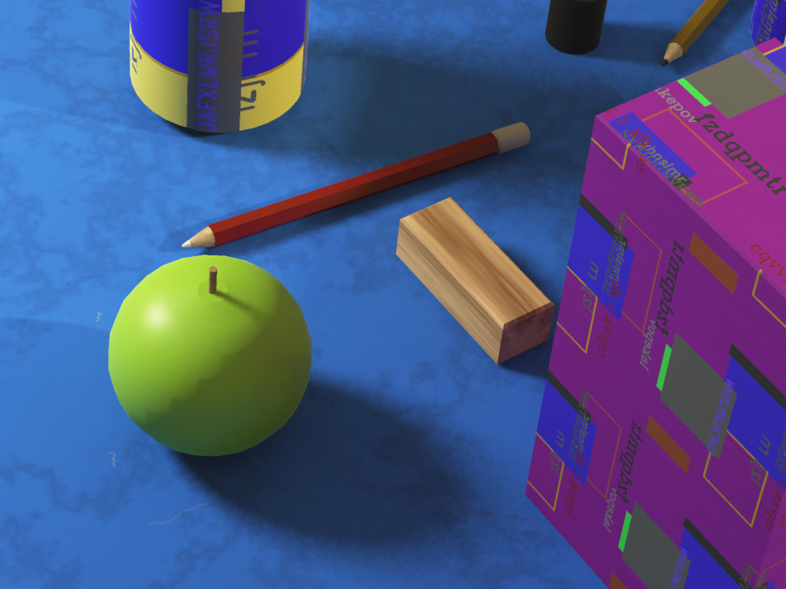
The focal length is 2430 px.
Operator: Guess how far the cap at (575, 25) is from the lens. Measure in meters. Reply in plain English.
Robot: The cap at (575, 25) appears at a camera distance of 0.942 m.
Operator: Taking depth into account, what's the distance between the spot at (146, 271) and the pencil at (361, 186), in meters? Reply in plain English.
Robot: Going straight from the spot at (146, 271) to the pencil at (361, 186) covers 0.086 m.
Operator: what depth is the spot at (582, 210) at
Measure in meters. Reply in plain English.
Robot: Relative to the camera, the spot at (582, 210) sits at a depth of 0.701 m.
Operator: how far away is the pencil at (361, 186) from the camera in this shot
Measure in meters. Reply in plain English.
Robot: From where the picture was taken, the pencil at (361, 186) is about 0.882 m away.
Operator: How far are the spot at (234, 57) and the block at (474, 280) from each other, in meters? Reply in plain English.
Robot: As the crow flies, the spot at (234, 57) to the block at (474, 280) is 0.122 m.
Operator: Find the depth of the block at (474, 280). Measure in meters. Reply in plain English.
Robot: The depth at the block at (474, 280) is 0.837 m.
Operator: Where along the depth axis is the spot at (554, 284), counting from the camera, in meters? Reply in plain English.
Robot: Judging by eye, the spot at (554, 284) is 0.866 m from the camera.
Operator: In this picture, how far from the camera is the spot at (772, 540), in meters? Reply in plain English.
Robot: The depth at the spot at (772, 540) is 0.686 m.
